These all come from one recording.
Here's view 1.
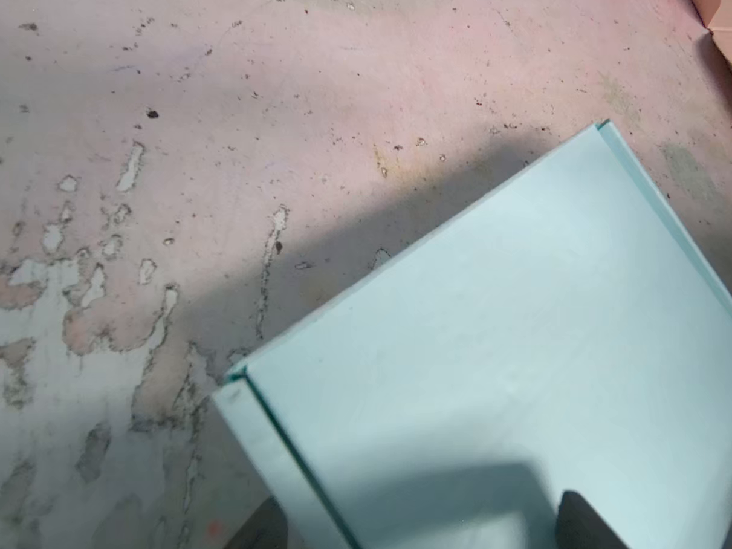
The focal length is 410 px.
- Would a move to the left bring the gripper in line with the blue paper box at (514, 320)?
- No
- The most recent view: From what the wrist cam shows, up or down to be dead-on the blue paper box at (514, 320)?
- Should be up.
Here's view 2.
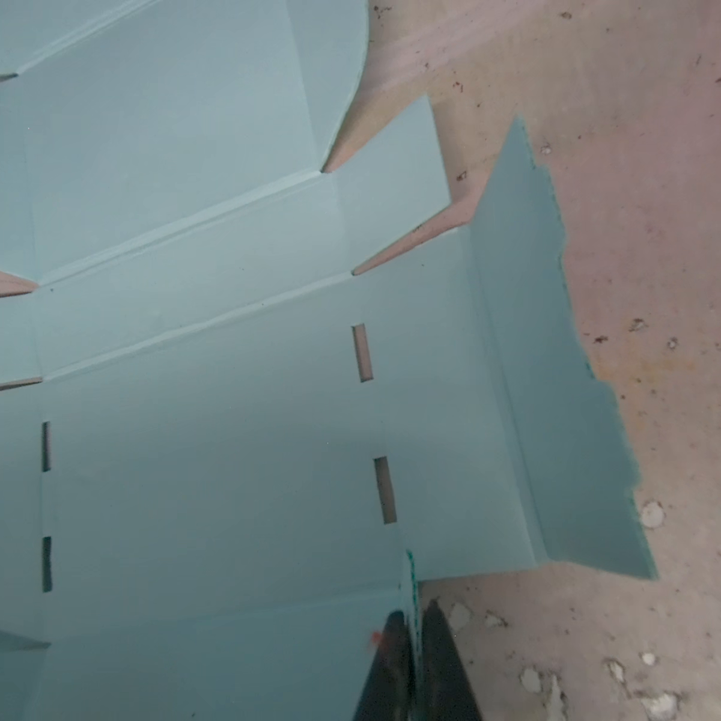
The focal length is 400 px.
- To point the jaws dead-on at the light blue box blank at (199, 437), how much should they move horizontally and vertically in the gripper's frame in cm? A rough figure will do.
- Move 8 centimeters left and 0 centimeters up to align with the light blue box blank at (199, 437).
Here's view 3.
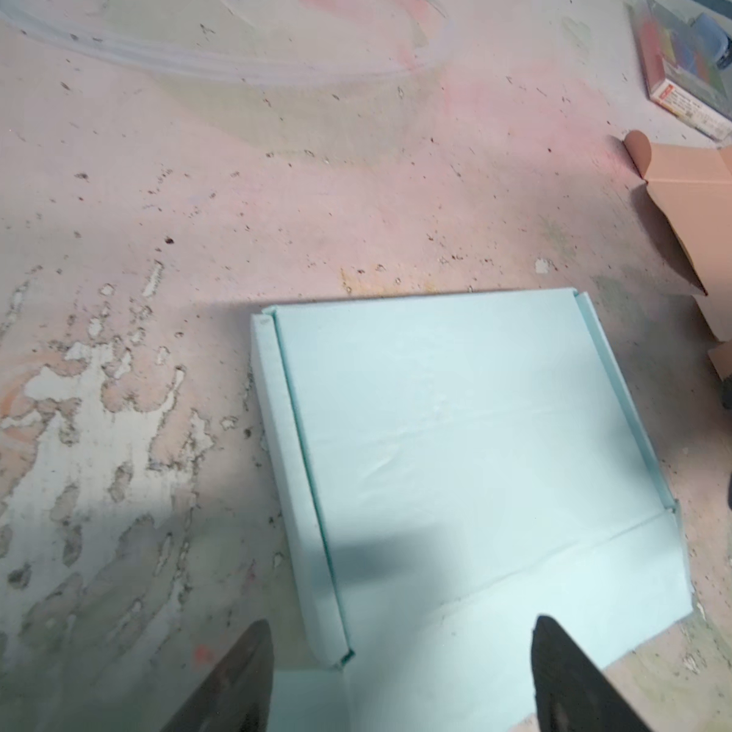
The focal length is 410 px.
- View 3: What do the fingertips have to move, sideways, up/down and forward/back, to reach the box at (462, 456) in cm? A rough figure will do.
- Move 2 centimeters right, 1 centimeter up and 6 centimeters forward.
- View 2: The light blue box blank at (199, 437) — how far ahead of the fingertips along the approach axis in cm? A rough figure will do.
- About 7 centimeters.
